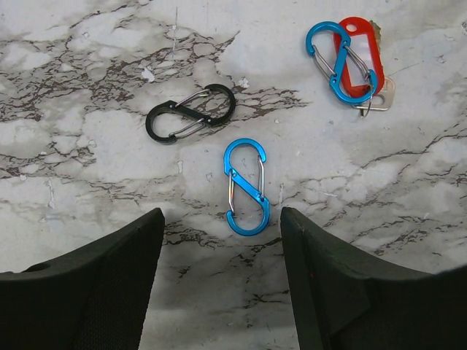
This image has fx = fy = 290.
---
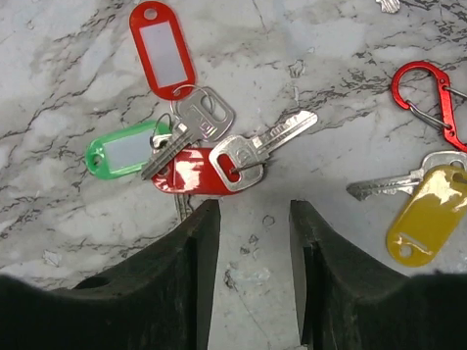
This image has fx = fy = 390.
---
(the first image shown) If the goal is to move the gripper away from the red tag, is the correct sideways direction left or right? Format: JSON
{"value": "left"}
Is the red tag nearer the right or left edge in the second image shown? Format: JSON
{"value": "left"}
